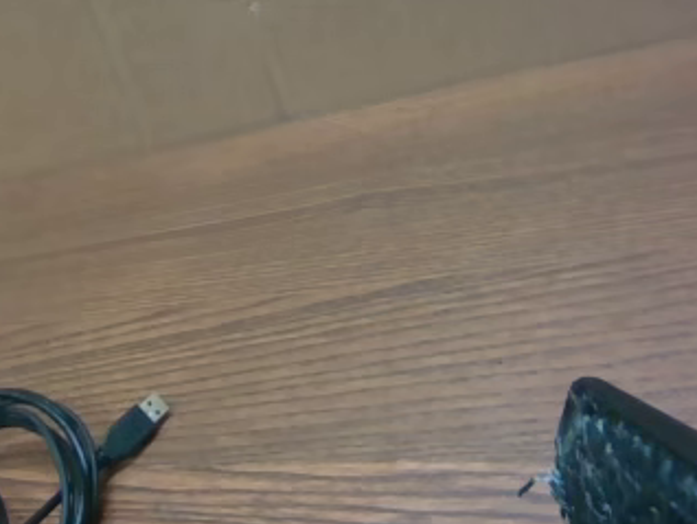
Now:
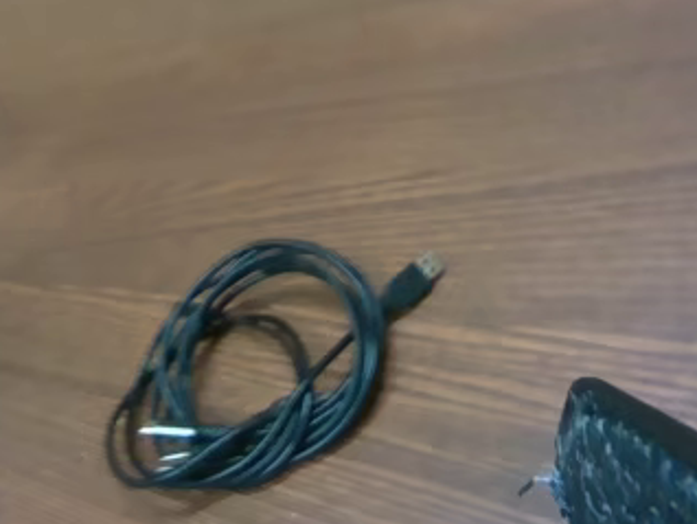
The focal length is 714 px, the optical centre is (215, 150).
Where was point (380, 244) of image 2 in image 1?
[109, 390]
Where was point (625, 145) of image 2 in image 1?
[342, 273]
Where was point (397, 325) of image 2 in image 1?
[117, 478]
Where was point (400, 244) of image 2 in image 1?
[129, 388]
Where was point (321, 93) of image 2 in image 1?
[71, 238]
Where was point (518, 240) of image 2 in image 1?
[243, 373]
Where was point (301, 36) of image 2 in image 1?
[60, 184]
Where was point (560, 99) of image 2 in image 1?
[289, 234]
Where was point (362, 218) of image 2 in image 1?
[95, 363]
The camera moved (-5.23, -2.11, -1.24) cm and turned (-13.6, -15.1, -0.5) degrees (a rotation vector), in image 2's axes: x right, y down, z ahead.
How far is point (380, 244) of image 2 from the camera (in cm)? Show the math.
Same point in image 1: (109, 390)
Lens distortion: small
Corrected for the turn = (109, 390) rotated by (13.6, 15.1, 0.5) degrees = (298, 211)
Parallax in x = 298 - 380 = -82 px
Pixels from centre = 298 - 215 = 83 px
Depth = (focal length · move right - pixels from centre · move ahead) / parallax = (714 · (-5.23) - 83 · (-1.24)) / (-82) = (-3734.22 - (-102.92)) / (-82) = -3631.3 / (-82) = 44.3 cm
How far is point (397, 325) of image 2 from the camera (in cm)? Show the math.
Same point in image 1: (117, 478)
Lens distortion: small
Corrected for the turn = (117, 478) rotated by (13.6, 15.1, 0.5) degrees = (305, 289)
Parallax in x = 305 - 397 = -92 px
Pixels from centre = 305 - 215 = 90 px
Depth = (focal length · move right - pixels from centre · move ahead) / parallax = (714 · (-5.23) - 90 · (-1.24)) / (-92) = (-3734.22 - (-111.6)) / (-92) = -3622.62 / (-92) = 39.4 cm
